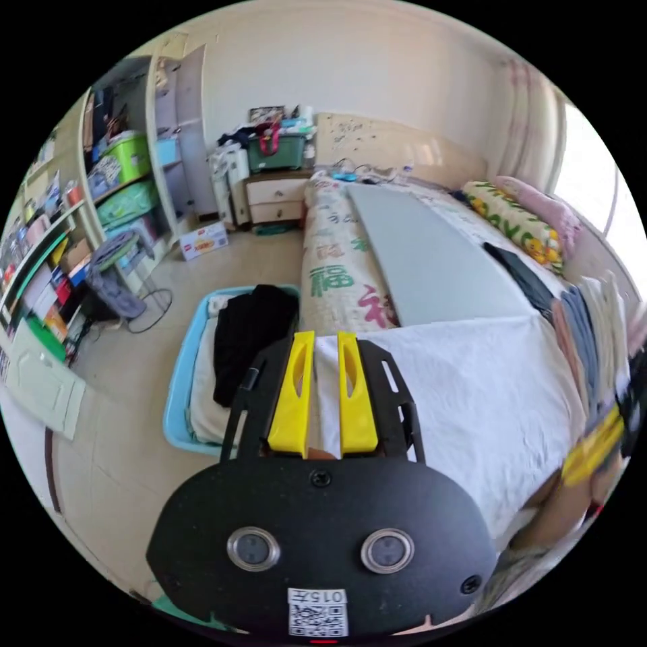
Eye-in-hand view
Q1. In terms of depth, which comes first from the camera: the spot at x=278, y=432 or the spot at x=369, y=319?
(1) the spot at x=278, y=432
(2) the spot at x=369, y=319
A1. 1

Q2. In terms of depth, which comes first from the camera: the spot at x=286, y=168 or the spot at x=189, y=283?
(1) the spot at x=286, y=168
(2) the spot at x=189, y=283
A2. 2

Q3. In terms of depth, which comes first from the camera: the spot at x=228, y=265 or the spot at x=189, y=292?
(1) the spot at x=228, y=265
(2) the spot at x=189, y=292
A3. 2

